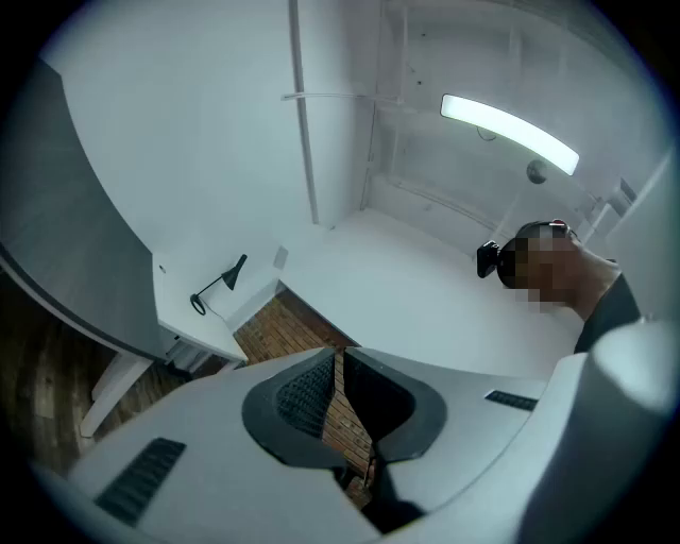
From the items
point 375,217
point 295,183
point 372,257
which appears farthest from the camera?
point 375,217

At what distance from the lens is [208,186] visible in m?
0.745

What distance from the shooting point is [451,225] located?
153.3 cm

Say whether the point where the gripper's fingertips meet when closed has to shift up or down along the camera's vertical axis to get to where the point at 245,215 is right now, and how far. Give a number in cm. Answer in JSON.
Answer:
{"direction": "up", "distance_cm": 45.2}

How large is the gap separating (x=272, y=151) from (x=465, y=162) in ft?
5.683

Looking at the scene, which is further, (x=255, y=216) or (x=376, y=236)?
(x=376, y=236)

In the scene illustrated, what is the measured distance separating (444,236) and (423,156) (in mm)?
925

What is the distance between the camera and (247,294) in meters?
1.310

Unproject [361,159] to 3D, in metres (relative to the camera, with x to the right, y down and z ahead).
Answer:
(0.286, -1.271, 1.634)

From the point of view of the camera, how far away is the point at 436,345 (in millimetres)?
1027

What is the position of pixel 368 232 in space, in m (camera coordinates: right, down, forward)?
(0.366, -0.441, 1.840)

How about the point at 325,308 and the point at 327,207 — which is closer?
the point at 325,308

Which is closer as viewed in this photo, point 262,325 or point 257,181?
point 257,181

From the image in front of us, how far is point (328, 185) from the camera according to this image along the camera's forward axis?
4.862 feet

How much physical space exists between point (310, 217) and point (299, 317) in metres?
0.998

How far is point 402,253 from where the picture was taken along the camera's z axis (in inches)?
63.35

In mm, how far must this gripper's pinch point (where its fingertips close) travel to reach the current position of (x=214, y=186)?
1151

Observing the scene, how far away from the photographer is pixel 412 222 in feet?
6.077

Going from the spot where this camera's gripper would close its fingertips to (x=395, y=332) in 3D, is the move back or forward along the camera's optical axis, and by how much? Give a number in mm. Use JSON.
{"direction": "forward", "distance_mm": 1015}

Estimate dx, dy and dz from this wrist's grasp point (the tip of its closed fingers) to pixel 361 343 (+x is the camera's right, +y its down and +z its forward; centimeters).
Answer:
(17.1, 48.5, 98.2)

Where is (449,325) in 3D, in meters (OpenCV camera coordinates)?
(0.917, 0.458, 1.108)

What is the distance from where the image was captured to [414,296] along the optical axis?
129.1cm

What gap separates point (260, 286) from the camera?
1364 mm

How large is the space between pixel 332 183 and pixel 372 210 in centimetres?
82.5

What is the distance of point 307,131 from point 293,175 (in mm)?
371

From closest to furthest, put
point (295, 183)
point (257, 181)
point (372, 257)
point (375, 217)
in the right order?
point (257, 181) → point (295, 183) → point (372, 257) → point (375, 217)

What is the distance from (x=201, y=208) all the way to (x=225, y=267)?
487 millimetres
